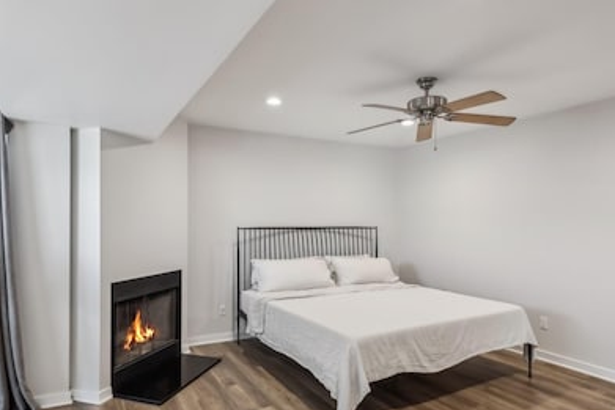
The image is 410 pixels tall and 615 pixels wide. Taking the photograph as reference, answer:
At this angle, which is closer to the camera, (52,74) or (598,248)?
(52,74)

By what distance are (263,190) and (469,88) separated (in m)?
2.53

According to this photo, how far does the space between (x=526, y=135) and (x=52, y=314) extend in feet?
15.7

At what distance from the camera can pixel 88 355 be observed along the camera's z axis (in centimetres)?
286

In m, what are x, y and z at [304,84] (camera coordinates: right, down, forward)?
(-0.04, -0.97, 3.12)

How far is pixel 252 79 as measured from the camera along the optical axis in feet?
9.77

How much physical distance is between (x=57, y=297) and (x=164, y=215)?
3.71ft

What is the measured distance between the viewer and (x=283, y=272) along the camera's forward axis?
4182 mm

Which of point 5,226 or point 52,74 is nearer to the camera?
point 52,74

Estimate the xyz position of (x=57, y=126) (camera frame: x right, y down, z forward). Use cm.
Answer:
(-194, -60, 285)

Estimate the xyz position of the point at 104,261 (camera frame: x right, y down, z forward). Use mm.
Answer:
(-1644, 462, 2952)

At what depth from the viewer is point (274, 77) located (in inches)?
116

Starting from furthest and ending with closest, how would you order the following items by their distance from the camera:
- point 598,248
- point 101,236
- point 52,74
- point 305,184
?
1. point 305,184
2. point 598,248
3. point 101,236
4. point 52,74

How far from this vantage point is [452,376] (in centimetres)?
358

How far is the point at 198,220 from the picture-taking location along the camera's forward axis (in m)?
4.29

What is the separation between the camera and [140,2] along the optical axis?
1305 millimetres

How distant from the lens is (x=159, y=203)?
11.5 feet

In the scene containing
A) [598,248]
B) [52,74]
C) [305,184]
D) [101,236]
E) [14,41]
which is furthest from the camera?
[305,184]

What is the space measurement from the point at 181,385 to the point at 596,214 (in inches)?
159

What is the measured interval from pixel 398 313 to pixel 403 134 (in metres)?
2.44

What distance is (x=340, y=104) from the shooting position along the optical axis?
12.1ft

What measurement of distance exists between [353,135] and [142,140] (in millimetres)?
2636
